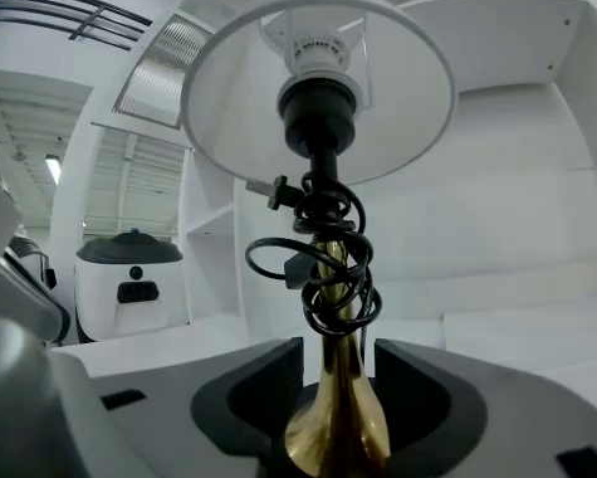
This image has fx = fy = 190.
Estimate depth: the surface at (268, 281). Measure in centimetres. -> 34.9 centimetres
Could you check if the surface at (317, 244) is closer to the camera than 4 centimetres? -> No
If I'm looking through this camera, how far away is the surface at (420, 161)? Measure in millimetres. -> 353 millimetres
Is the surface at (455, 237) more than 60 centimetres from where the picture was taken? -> No
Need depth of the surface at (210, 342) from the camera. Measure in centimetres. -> 32.6 centimetres
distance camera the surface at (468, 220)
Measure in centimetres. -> 28.1 centimetres
